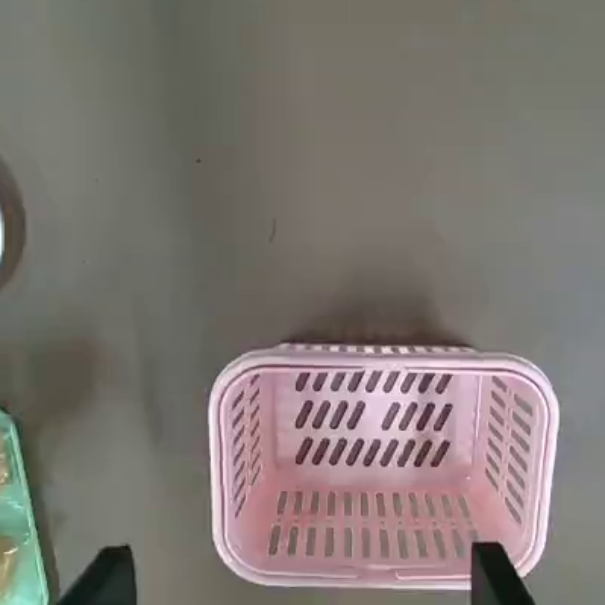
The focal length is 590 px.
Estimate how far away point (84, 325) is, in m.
0.605
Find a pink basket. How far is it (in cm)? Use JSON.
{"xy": [363, 461], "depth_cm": 63.0}
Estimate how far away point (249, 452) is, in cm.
55.6
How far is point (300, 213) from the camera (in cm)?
57.5
